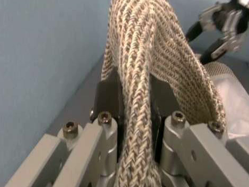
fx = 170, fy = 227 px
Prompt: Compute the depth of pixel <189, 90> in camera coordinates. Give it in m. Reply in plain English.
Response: It's 0.162 m away.

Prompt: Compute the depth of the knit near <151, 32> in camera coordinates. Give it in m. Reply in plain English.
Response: I'd estimate 0.126 m.

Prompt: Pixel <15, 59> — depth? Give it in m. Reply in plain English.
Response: Maybe 0.440 m.

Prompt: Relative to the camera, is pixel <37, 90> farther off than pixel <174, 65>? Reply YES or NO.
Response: YES

